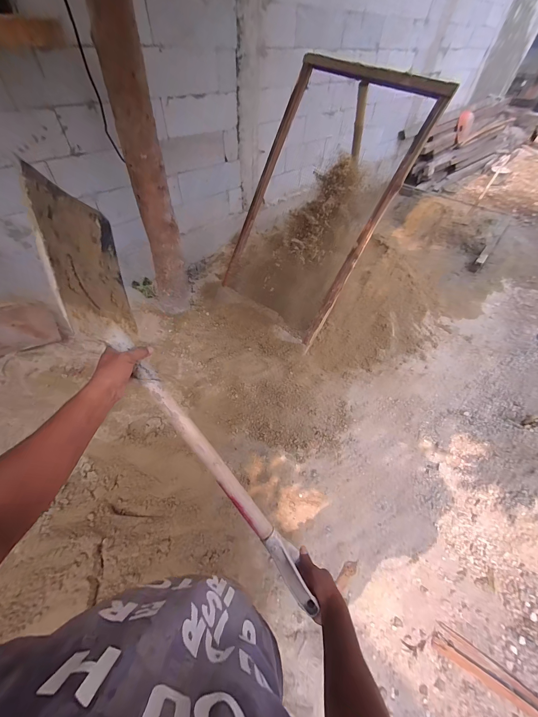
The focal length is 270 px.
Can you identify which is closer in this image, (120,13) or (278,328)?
(120,13)

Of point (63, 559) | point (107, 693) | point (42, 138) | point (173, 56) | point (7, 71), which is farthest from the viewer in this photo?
point (173, 56)

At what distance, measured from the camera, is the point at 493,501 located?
1422 mm

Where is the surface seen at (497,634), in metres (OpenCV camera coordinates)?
(0.980, 1.179, 1.162)

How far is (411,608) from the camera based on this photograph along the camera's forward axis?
1.214m

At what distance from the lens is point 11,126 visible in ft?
4.368

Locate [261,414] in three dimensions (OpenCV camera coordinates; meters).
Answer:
(-0.043, 0.317, 1.547)

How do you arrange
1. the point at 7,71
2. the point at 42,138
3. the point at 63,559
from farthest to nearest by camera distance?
the point at 42,138, the point at 7,71, the point at 63,559

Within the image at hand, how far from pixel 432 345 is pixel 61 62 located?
2742mm

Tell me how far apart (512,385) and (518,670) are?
4.806ft

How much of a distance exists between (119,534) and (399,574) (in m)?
1.291

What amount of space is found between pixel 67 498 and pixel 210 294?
1611mm

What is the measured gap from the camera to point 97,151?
158.4 cm

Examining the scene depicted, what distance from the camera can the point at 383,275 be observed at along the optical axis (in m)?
2.058

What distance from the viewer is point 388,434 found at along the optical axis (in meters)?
1.670

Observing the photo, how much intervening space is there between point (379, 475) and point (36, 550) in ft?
5.153

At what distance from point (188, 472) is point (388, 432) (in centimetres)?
119.5

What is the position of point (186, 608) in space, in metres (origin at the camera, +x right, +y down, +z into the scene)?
(-0.102, 0.308, 0.335)

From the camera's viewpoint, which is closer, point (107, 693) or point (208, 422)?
point (107, 693)

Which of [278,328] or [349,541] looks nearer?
[349,541]

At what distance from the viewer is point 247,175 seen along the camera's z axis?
2.339 m

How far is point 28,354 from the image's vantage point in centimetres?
142.3

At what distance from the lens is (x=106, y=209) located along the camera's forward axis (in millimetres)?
1775
